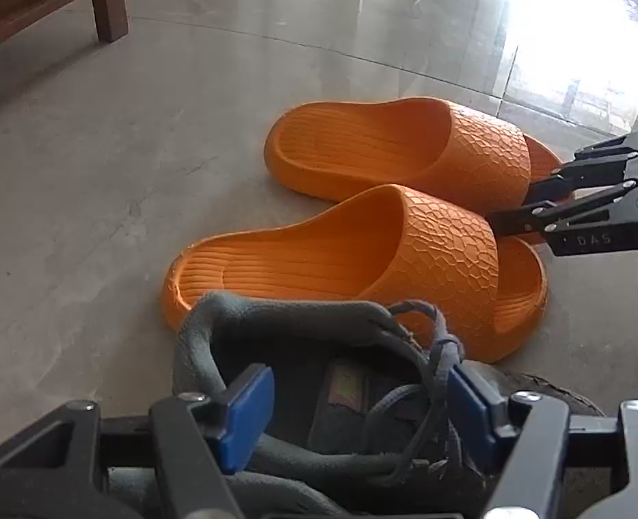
range to the point at [308, 155]: 384mm.
the point at [481, 167] depth: 321mm.
how much farther the point at [99, 129] is than the point at [288, 198]: 59mm.
the point at [100, 339] depth: 297mm.
the point at [217, 40] depth value: 572mm.
the point at [67, 44] distance from viewpoint: 582mm.
